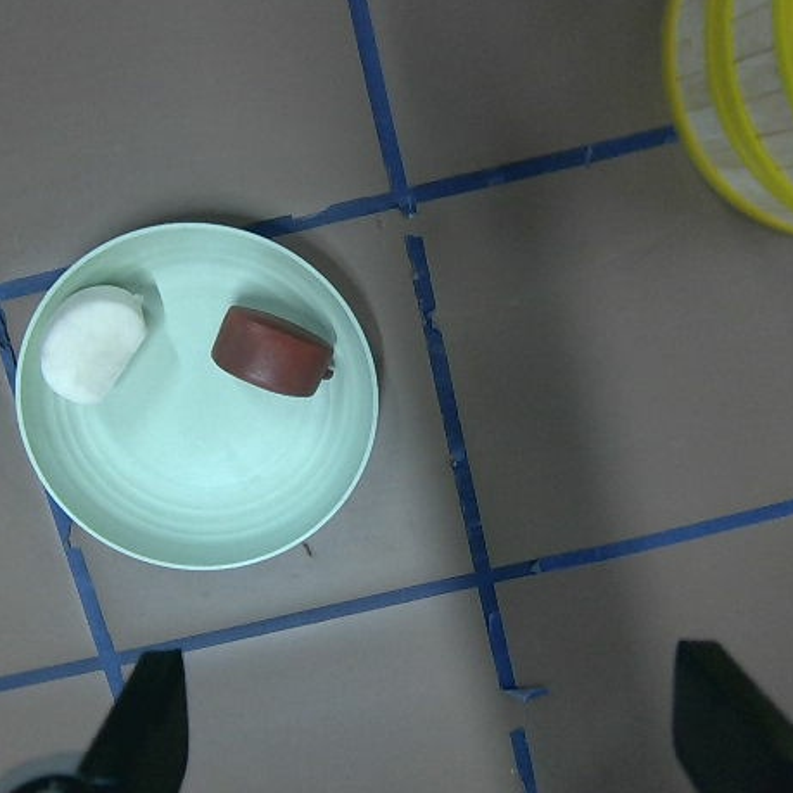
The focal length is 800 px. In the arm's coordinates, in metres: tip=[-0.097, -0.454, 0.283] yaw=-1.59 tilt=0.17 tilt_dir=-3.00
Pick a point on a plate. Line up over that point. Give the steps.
Plate: pixel (197, 469)
Where the gripper would land: (371, 352)
Offset right in the image ≈ -0.099 m
Offset up in the image ≈ -0.071 m
Image right, in the arm's axes = (cos(yaw), sin(yaw)) = (cos(-1.59), sin(-1.59)) = (-0.019, -1.000)
Image up, in the arm's axes = (-sin(yaw), cos(yaw)) = (1.000, -0.019)
Move = offset right · image right + offset up · image up = -0.099 · (-0.019, -1.000) + (-0.071) · (1.000, -0.019) = (-0.069, 0.100) m
Goal = tip + move = (-0.097, -0.454) + (-0.069, 0.100) = (-0.166, -0.354) m
Distance to move = √((-0.069)² + 0.100²) = 0.121 m
Lined up to begin with (within 0.02 m)? 0.121 ≥ 0.02, so no
